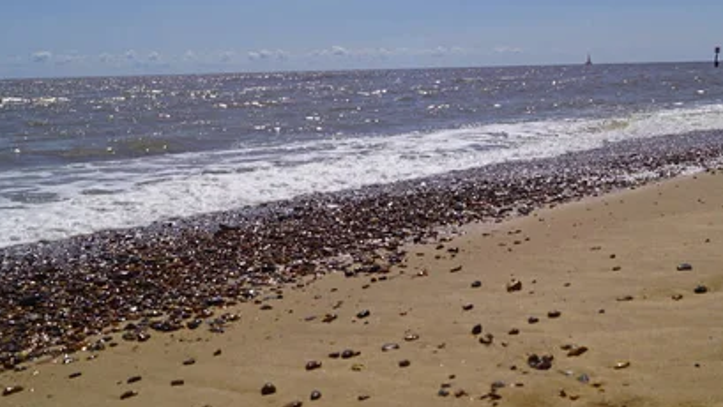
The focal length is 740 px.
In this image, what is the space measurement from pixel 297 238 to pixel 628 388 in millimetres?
6581

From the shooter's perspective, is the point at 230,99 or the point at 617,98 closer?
the point at 617,98

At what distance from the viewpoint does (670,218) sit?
943 centimetres

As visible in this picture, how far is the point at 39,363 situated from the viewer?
6.59 m

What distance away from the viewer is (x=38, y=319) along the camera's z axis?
777 centimetres

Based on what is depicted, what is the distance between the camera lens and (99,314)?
7801 millimetres

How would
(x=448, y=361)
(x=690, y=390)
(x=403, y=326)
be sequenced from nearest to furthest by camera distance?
(x=690, y=390) → (x=448, y=361) → (x=403, y=326)

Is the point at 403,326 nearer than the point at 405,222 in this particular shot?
Yes

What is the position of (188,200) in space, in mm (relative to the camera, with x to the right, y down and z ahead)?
(-3253, -59, 14322)

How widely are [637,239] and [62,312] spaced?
627 cm

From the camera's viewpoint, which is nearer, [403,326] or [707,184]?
[403,326]

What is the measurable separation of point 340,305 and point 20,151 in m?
22.2

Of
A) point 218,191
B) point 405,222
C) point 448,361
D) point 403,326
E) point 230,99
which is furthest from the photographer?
point 230,99

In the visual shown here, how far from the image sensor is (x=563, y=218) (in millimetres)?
10428

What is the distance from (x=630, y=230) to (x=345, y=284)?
11.9ft

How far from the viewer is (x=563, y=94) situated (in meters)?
54.1

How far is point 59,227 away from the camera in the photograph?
12.4m

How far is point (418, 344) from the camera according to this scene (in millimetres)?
5743

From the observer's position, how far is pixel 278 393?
516 cm

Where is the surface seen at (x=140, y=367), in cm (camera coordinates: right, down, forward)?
(-176, 130, 616)

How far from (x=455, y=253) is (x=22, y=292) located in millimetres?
4912

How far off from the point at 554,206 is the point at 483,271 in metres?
4.24

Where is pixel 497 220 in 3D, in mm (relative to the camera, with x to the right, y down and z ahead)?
(2008, 248, 10840)
